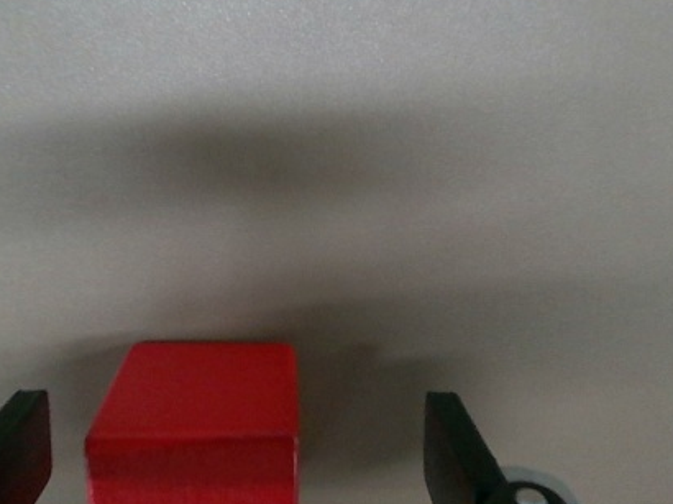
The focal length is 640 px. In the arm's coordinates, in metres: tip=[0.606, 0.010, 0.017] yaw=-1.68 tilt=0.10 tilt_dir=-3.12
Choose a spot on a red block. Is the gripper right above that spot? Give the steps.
Red block: pixel (192, 447)
Going straight down, the gripper lands at: (239, 407)
Error right in the picture ≈ -0.009 m
Error up in the picture ≈ 0.003 m
Picture right, in the arm's axes = (cos(yaw), sin(yaw)) = (cos(-1.68), sin(-1.68)) = (-0.109, -0.994)
Picture up, in the arm's axes = (-sin(yaw), cos(yaw)) = (0.994, -0.109)
Move = error right × picture right + error up × picture up = -0.009 × (-0.109, -0.994) + 0.003 × (0.994, -0.109) = (0.004, 0.009) m
Target = tip + move = (0.606, 0.010) + (0.004, 0.009) = (0.610, 0.019) m
Distance to move = √(0.004² + 0.009²) = 0.010 m
Lined up (within 0.02 m)? 0.010 < 0.02, so yes
